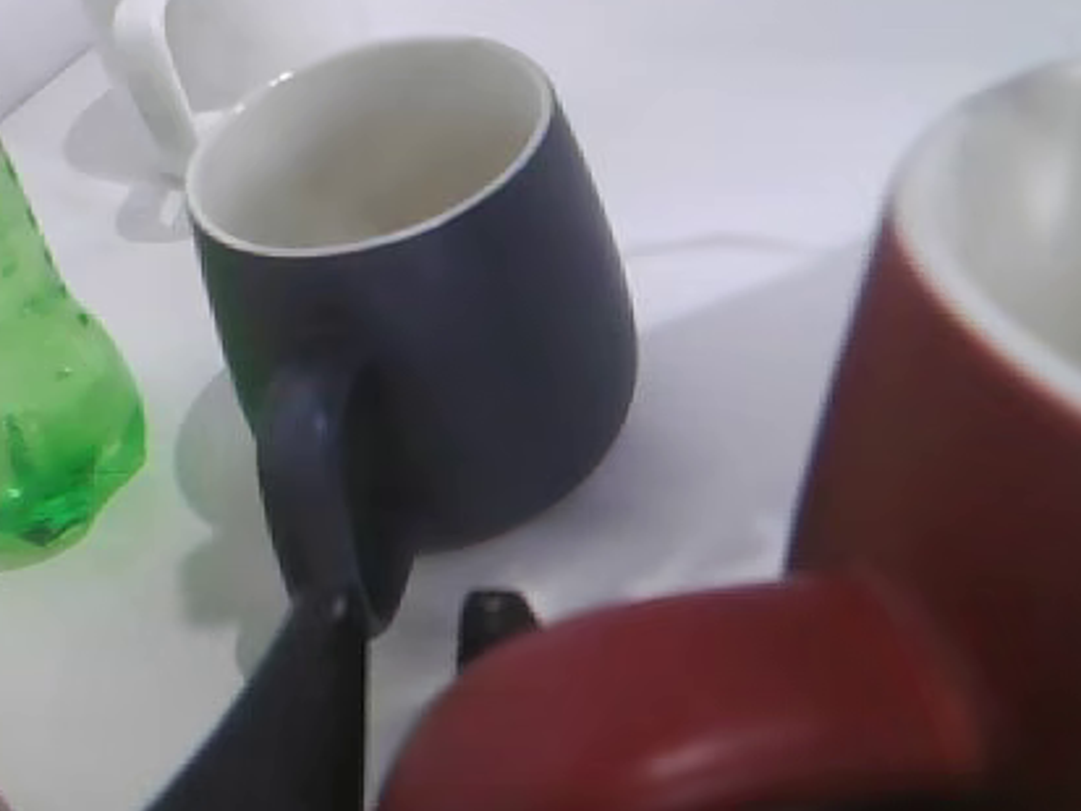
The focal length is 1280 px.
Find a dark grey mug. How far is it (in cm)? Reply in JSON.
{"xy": [417, 289], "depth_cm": 23.5}
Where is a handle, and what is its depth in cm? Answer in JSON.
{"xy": [616, 733], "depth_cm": 6.6}
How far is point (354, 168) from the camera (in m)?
0.296
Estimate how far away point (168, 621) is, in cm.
28.9
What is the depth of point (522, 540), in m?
0.279
